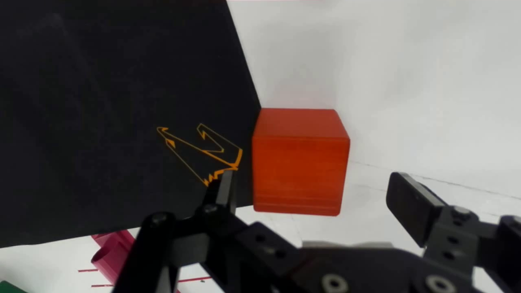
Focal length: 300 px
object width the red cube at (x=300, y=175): 0.051 m.
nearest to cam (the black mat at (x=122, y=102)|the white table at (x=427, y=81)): The white table.
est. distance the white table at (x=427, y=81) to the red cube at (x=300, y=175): 0.103 m.
